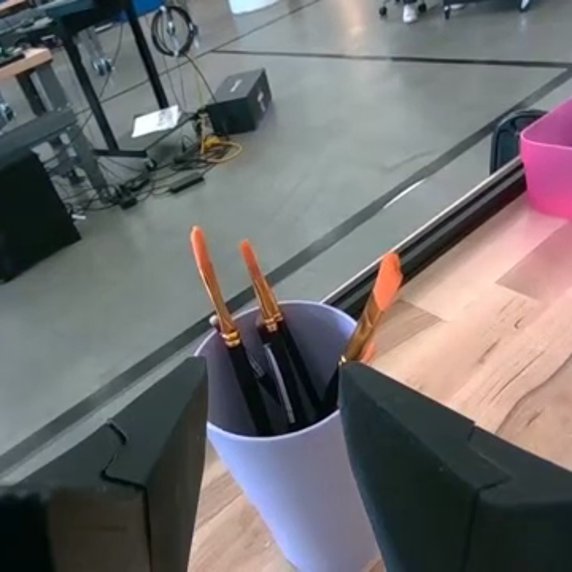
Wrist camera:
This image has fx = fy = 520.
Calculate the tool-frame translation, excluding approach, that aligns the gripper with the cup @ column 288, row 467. Right by 1.3 centimeters, down by 7.5 centimeters.
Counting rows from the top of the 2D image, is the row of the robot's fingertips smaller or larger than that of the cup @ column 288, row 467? Smaller.
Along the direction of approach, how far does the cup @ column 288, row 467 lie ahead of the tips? 6.5 centimeters.
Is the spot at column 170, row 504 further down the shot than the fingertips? Yes.
